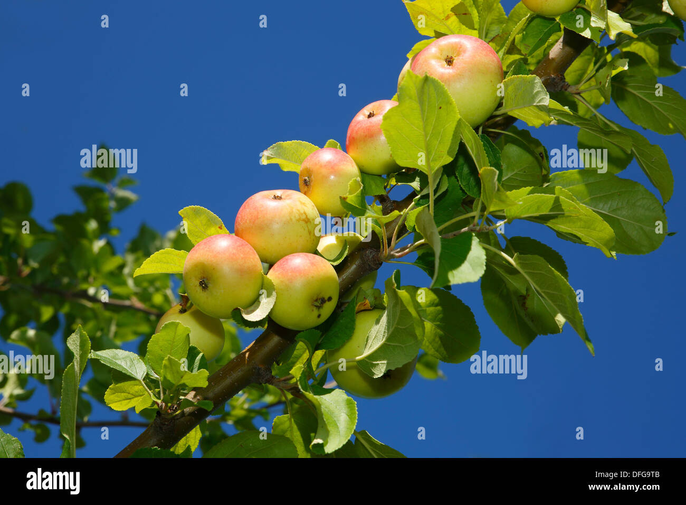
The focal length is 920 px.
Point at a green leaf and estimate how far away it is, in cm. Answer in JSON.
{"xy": [72, 385], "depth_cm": 63.9}
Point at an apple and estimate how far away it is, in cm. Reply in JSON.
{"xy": [464, 73], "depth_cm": 67.2}
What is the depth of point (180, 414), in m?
0.67
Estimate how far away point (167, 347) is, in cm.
65.5
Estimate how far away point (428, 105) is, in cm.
61.3
